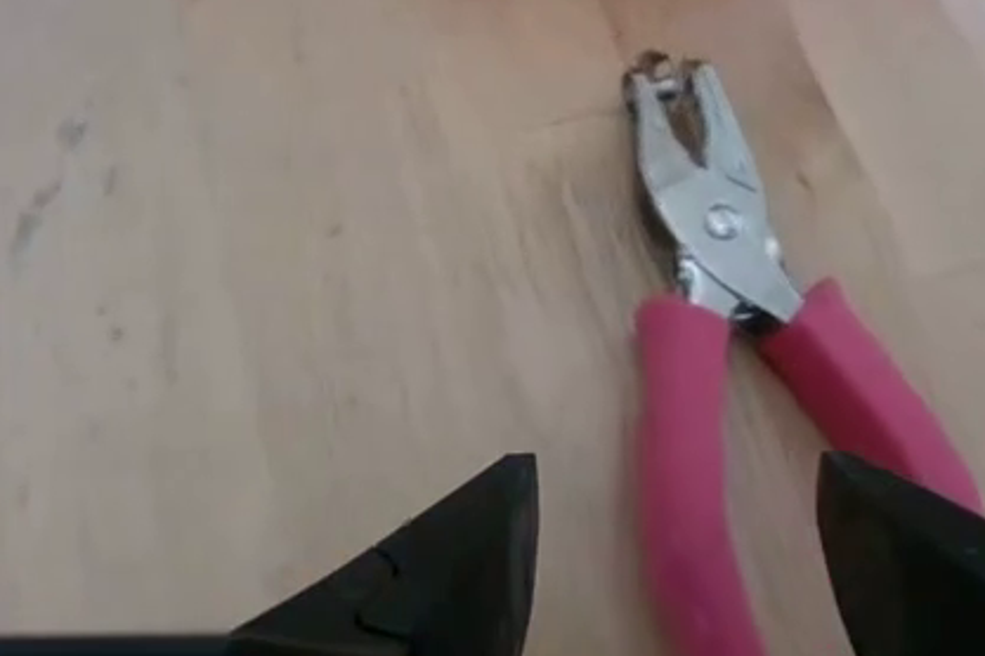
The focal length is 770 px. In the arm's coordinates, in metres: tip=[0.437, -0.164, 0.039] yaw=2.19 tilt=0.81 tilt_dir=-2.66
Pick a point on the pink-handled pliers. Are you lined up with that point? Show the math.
Pink-handled pliers: pixel (702, 182)
Going straight down, the gripper lands at: (643, 524)
Gap right in the picture ~ 0.014 m
Gap up in the picture ~ 0.071 m
Picture right, in the arm's axes = (cos(yaw), sin(yaw)) = (cos(2.19), sin(2.19)) = (-0.580, 0.814)
Picture up, in the arm's axes = (-sin(yaw), cos(yaw)) = (-0.814, -0.580)
Move = gap right * picture right + gap up * picture up = 0.014 * (-0.580, 0.814) + 0.071 * (-0.814, -0.580) = (-0.066, -0.030) m
New position = tip + move = (0.437, -0.164) + (-0.066, -0.030) = (0.371, -0.194) m
Length of the move = sqrt((-0.066)**2 + (-0.030)**2) = 0.072 m
Lined up (within 0.02 m)? 0.072 >= 0.02, so no
